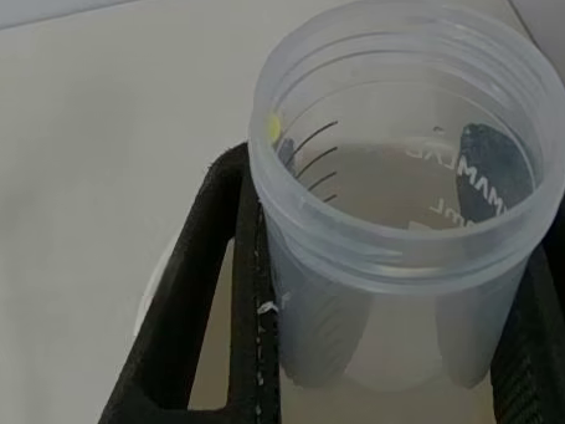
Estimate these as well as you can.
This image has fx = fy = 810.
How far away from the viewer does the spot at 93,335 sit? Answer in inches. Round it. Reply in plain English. The range from the camera to the spot at 93,335 is 9 in.
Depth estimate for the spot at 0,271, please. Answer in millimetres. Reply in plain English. The estimated depth of the spot at 0,271 from the camera is 230 mm.
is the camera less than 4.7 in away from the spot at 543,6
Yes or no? No.
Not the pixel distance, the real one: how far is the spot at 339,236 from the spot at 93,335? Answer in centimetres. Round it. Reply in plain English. In the real scene, the spot at 339,236 and the spot at 93,335 are separated by 15 cm, point to point.
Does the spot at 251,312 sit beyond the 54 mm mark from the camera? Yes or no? Yes.
